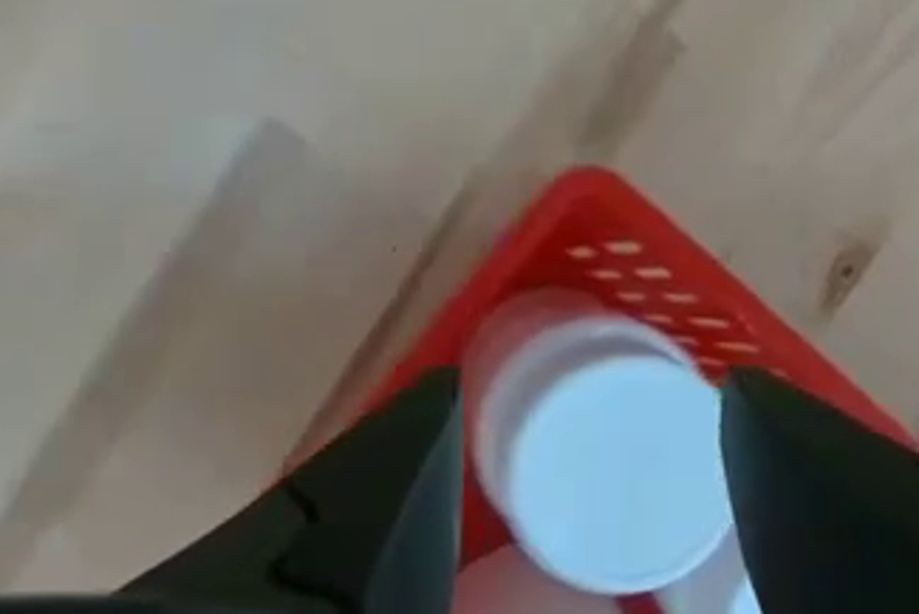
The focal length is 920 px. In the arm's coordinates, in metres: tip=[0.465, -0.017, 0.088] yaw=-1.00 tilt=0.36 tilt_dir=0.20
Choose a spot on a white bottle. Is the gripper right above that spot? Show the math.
White bottle: at (598, 403)
Where the gripper would land: (520, 327)
Gap right in the image ≈ 0.006 m
Gap up in the image ≈ -0.006 m
Image right, in the arm's axes = (cos(yaw), sin(yaw)) = (cos(-1.00), sin(-1.00)) = (0.540, -0.841)
Image up, in the arm's axes = (-sin(yaw), cos(yaw)) = (0.841, 0.540)
Move = gap right · image right + gap up · image up = 0.006 · (0.540, -0.841) + (-0.006) · (0.841, 0.540) = (-0.002, -0.008) m
Goal = tip + move = (0.465, -0.017) + (-0.002, -0.008) = (0.463, -0.025) m
Length of the move = √((-0.002)² + (-0.008)²) = 0.008 m
Lined up (within 0.02 m)? 0.008 < 0.02, so yes
